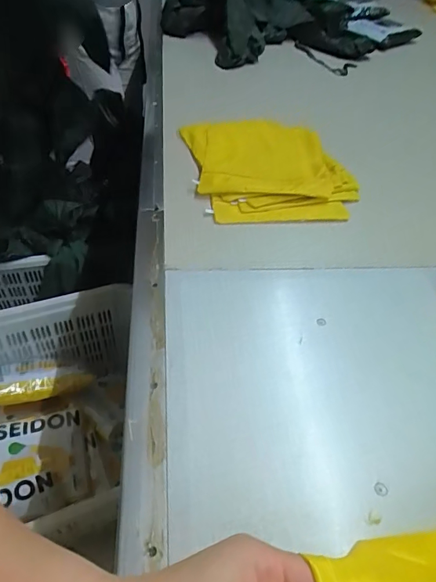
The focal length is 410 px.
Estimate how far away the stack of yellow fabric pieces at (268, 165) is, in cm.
91.0
